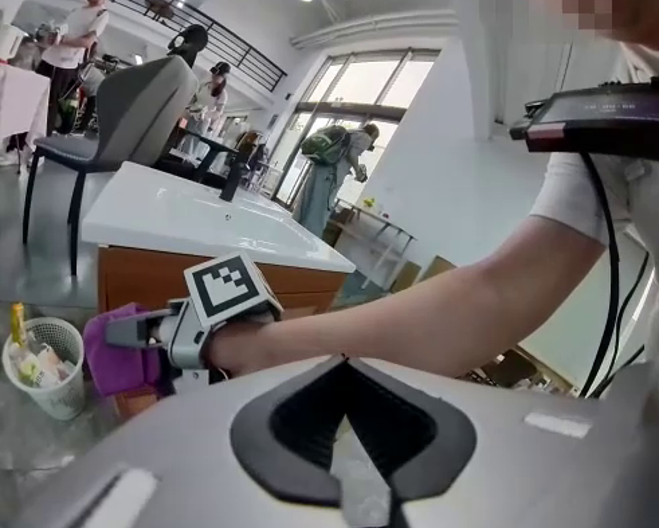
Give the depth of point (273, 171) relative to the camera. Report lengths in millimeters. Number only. 5100
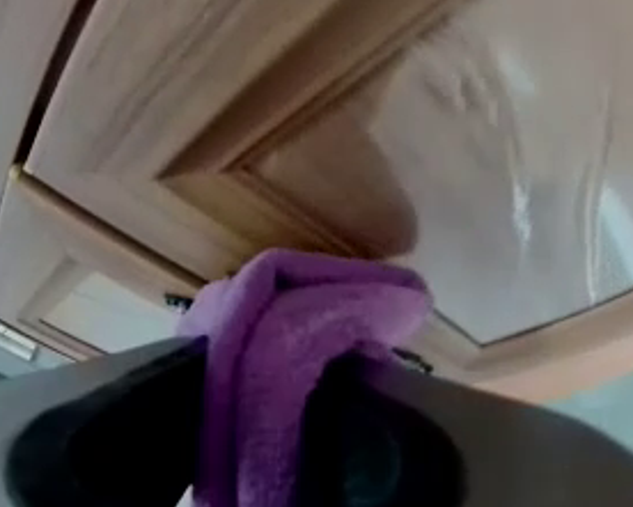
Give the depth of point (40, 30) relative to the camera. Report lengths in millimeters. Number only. 53
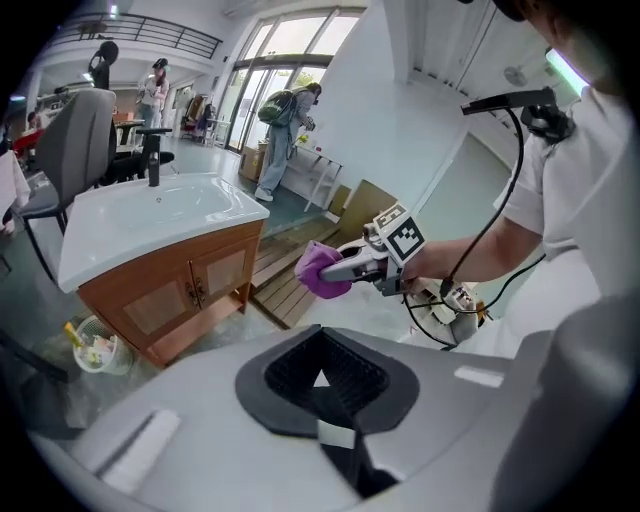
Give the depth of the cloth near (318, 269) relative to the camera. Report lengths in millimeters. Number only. 278
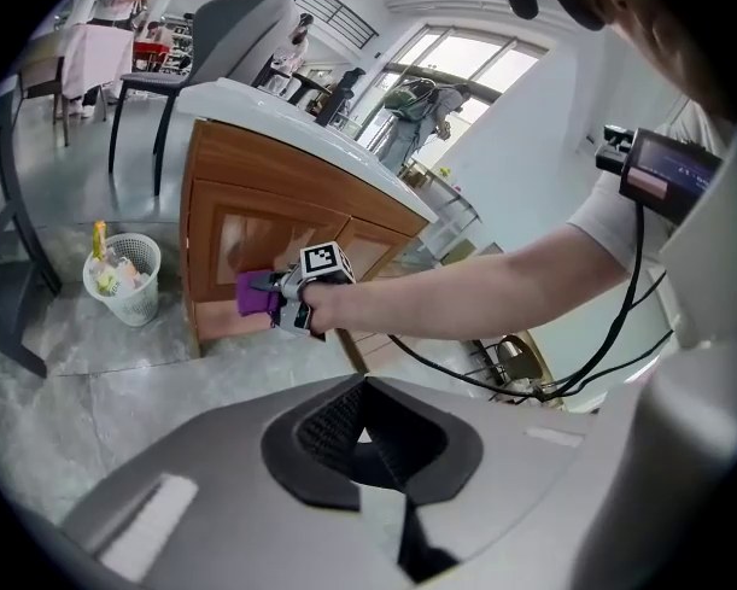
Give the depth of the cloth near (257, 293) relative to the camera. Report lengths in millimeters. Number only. 321
